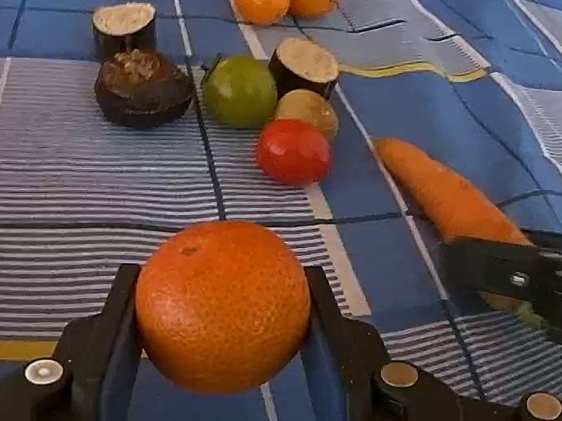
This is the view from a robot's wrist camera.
**Question:** Tell me the width of the orange seen at <223, 305> in the real world.
[A] 7.0 cm
[B] 3.7 cm
**Answer:** [B]

**Question:** Give the depth of the blue checked cloth seen at <504, 37> relative to the camera.
[A] 69.5 cm
[B] 36.5 cm
**Answer:** [B]

